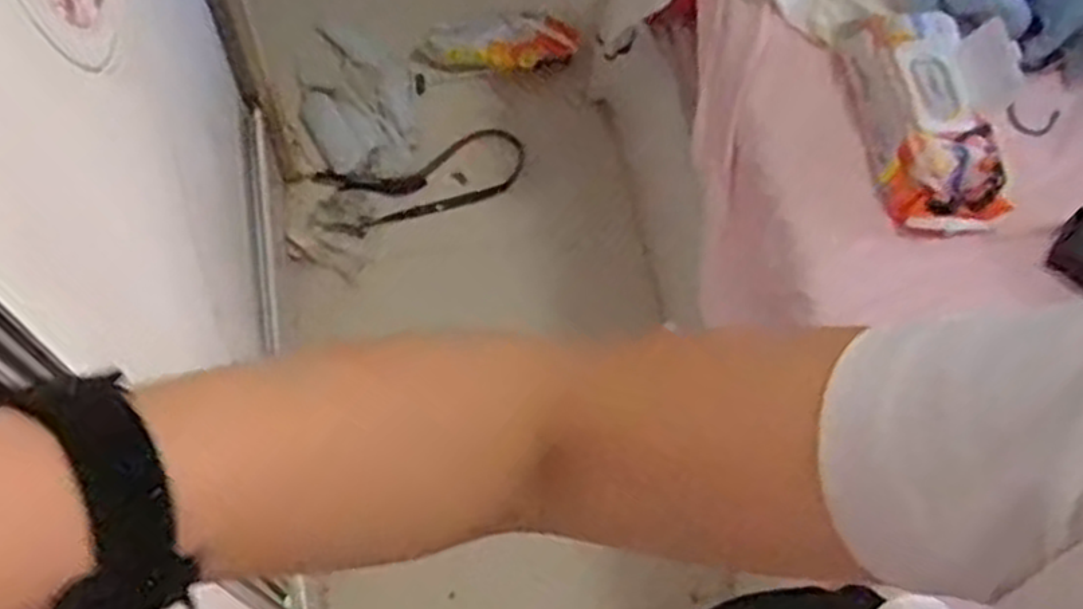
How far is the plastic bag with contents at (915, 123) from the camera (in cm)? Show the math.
Endpoints: (926, 12), (926, 234)
Real size ≈ 22.5 cm
Size in the image = 234 - 12 = 222 px
Focal length ≈ 1000 px
Distance = focal length × real size / size in the image = 1000 × 22.5 / 222 = 101.4 cm
